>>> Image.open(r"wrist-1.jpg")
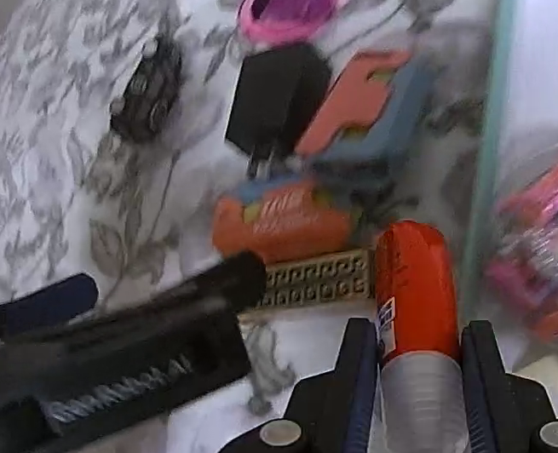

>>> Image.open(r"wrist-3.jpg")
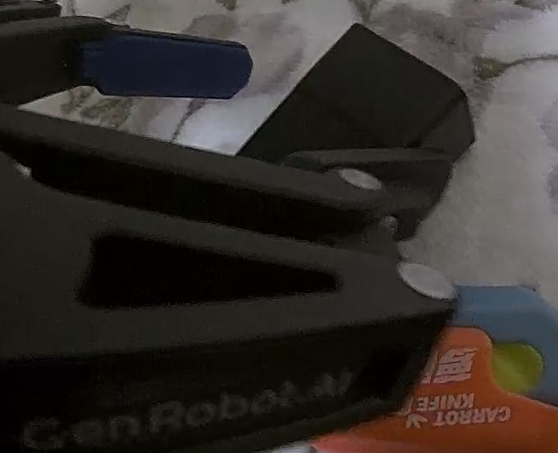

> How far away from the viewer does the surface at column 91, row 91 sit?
approx. 22.5 centimetres
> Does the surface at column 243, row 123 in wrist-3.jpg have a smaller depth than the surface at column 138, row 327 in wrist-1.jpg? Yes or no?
no
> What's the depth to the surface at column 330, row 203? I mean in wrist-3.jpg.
approx. 7.0 centimetres
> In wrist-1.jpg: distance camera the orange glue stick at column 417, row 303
approx. 12.3 centimetres
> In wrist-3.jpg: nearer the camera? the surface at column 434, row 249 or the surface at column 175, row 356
the surface at column 175, row 356
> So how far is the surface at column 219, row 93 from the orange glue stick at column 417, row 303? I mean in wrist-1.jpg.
approx. 23.0 centimetres
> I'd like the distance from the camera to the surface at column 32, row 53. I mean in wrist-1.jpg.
approx. 59.2 centimetres
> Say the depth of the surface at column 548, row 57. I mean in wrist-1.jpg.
approx. 19.4 centimetres
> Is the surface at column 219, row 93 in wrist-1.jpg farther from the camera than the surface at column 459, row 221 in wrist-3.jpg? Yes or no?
yes
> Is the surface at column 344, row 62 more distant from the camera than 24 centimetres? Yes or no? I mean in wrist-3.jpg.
no
